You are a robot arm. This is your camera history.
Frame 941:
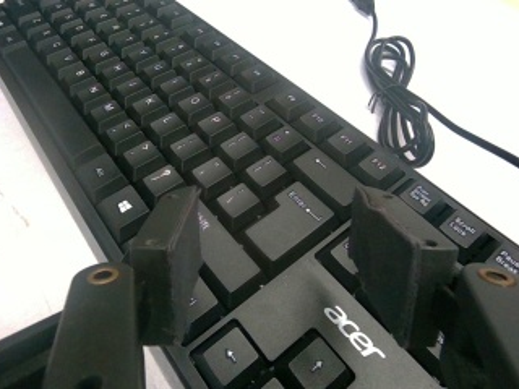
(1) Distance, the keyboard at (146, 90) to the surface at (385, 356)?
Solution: Approx. 16.4 cm
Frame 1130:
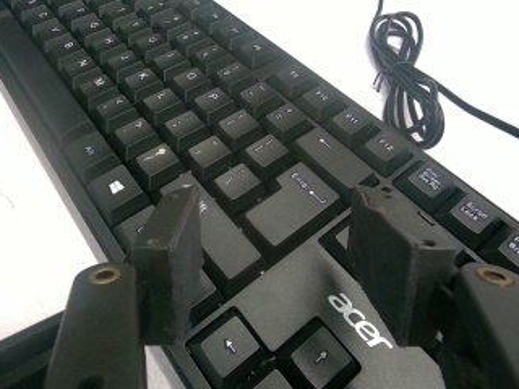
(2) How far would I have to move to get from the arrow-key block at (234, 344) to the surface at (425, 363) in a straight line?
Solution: Approx. 5.7 cm
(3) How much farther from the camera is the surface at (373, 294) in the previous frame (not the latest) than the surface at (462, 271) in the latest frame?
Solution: 2.1 cm
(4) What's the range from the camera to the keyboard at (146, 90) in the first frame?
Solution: Approx. 18.6 cm
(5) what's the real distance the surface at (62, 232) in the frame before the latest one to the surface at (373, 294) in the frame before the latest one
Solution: Approx. 13.5 cm
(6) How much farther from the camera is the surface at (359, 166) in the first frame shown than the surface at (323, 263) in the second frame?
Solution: 3.3 cm
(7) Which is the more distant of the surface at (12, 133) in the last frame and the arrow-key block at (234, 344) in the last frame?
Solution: The surface at (12, 133) in the last frame
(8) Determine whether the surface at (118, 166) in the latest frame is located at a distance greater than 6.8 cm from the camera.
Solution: Yep
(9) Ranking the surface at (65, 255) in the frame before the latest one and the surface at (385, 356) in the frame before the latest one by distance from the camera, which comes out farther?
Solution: The surface at (65, 255) in the frame before the latest one
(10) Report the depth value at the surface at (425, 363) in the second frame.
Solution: Approx. 10.6 cm
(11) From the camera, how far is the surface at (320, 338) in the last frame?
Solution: Approx. 10.7 cm
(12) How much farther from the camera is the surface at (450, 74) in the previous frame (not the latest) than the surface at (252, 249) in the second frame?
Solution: 12.2 cm
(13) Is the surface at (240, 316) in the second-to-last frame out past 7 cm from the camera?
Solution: Yep
